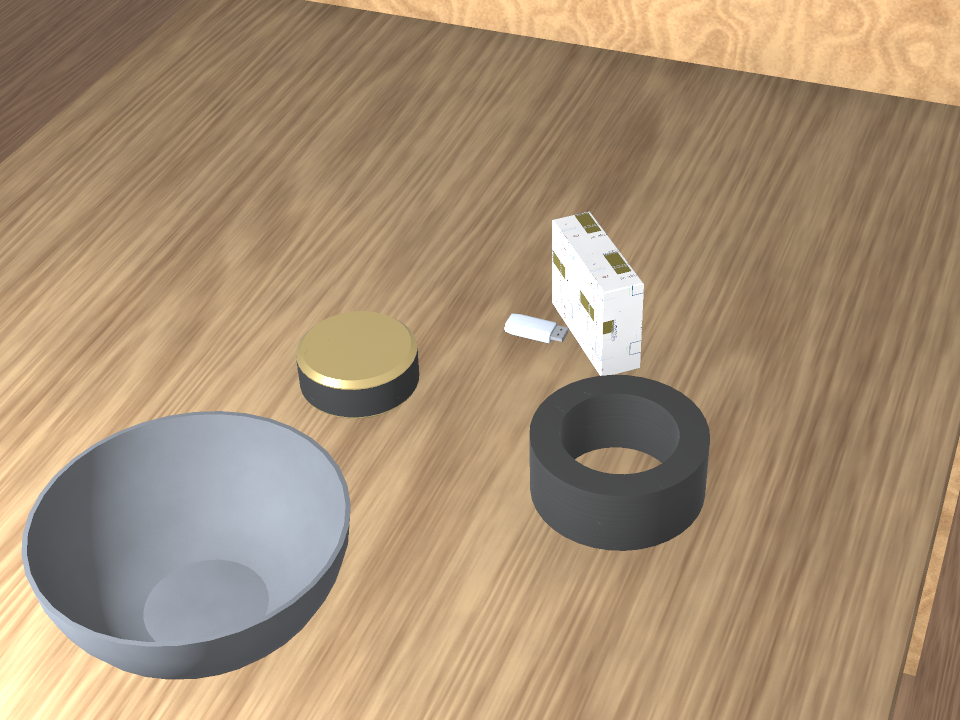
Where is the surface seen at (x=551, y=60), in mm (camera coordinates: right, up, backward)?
(68, 284, -1446)

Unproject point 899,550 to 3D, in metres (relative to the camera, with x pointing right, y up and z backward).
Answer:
(0.261, -0.119, -0.950)

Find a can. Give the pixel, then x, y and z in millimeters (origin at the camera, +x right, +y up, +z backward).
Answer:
(358, 364), at (-84, -3, -1051)

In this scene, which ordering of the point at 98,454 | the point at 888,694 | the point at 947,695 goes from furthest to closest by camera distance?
the point at 947,695
the point at 98,454
the point at 888,694

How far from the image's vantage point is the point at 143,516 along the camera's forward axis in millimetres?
956

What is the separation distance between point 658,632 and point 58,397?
0.465 m

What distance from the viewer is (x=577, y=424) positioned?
1004 mm

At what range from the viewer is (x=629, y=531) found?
0.946m

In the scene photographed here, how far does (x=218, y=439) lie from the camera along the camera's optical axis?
3.147 feet

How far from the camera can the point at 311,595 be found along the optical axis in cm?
84.0

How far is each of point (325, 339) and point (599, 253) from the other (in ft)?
0.662

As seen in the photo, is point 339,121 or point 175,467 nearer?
point 175,467

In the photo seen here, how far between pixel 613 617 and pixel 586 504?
0.233 ft

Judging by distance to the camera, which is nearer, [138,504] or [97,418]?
[138,504]

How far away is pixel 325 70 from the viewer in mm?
1444

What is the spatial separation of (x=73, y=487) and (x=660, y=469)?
358mm

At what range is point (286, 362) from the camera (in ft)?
3.643

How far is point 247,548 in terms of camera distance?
0.958 m

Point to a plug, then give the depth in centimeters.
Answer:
(535, 328), 111.7 centimeters
